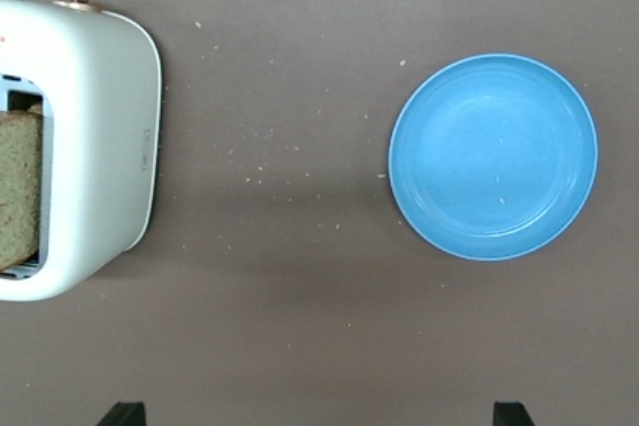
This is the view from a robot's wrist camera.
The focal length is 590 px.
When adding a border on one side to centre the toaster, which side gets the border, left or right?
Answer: left
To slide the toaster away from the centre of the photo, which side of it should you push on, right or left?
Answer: right
